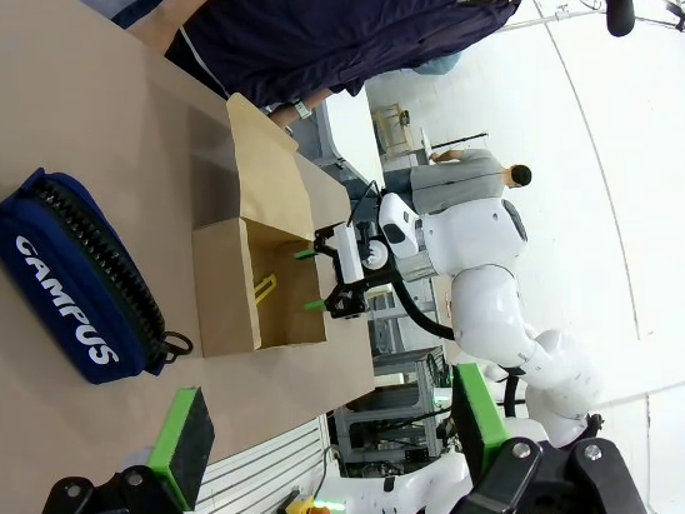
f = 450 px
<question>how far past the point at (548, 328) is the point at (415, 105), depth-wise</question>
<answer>Around 0.7 metres deeper.</answer>
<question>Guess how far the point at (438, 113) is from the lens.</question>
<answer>Estimated at 4.5 metres.</answer>
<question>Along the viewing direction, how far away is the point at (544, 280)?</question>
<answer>4.0 metres.</answer>
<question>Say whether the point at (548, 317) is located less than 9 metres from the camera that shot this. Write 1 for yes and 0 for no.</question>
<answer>1</answer>
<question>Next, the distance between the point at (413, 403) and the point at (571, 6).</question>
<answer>About 4.3 metres, straight-line.</answer>
